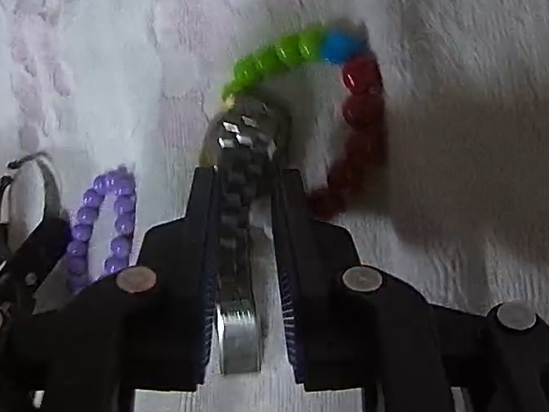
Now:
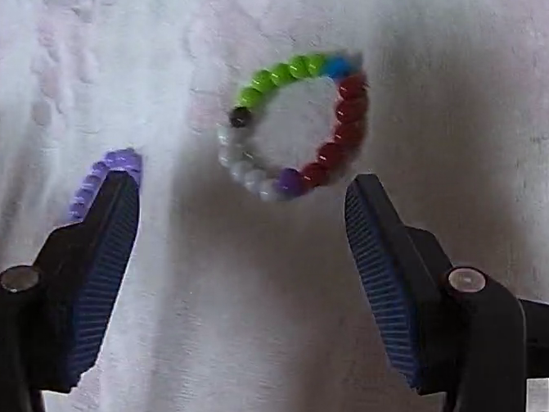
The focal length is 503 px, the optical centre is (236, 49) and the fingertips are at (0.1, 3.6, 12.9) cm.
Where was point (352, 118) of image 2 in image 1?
[369, 119]
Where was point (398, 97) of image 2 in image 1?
[422, 78]
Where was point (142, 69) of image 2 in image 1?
[116, 71]
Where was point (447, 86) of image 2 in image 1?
[489, 51]
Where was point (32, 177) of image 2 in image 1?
[31, 213]
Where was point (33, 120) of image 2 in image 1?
[21, 148]
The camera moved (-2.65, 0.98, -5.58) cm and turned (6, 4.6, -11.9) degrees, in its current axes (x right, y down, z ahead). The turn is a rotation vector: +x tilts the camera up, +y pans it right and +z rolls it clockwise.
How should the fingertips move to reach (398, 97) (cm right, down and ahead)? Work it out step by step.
Match in image 1: (422, 78)
Lens distortion: small
Corrected for the turn = (422, 78) rotated by (-6, -4.6, 11.9) degrees = (365, 163)
Disparity in y = 163 - 97 = 66 px
Pixels from centre = 163 - 49 = 114 px
Depth = (focal length * move down - pixels from centre * move ahead) / disparity = (503 * 0.98 - 114 * (-5.58)) / 66 = (492.94 - (-636.12)) / 66 = 1129.06 / 66 = 17.1 cm
Right of the camera ~ 5.7 cm
Down from the camera ~ 1.7 cm
Offset = (right, down, depth) - fingertips = (5.7, 1.7, 17.1) - (0.1, 3.6, 12.9) = (5.6, -1.9, 4.2) cm
Between the fingers? no
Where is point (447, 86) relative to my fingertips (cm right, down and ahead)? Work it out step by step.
Match in image 1: (489, 51)
Lens distortion: large, but it has little effect on this depth
Corrected for the turn = (489, 51) rotated by (-6, -4.6, 11.9) degrees = (432, 149)
Disparity in y = 149 - 86 = 63 px
Pixels from centre = 149 - 49 = 100 px
Depth = (focal length * move down - pixels from centre * move ahead) / disparity = (503 * 0.98 - 100 * (-5.58)) / 63 = (492.94 - (-558)) / 63 = 1050.94 / 63 = 16.7 cm
Right of the camera ~ 7.5 cm
Down from the camera ~ 1.3 cm
Offset = (right, down, depth) - fingertips = (7.5, 1.3, 16.7) - (0.1, 3.6, 12.9) = (7.4, -2.3, 3.8) cm
Between the fingers? no
